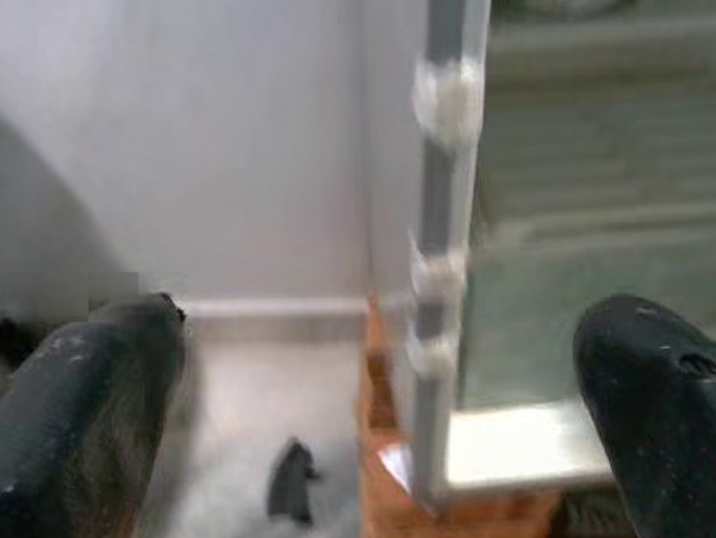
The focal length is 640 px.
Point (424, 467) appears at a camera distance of 57 centimeters.
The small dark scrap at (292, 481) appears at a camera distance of 88 centimeters.
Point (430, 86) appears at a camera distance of 33 centimeters.
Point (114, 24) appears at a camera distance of 76 centimeters.
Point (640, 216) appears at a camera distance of 50 centimeters.
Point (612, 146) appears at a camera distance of 57 centimeters.
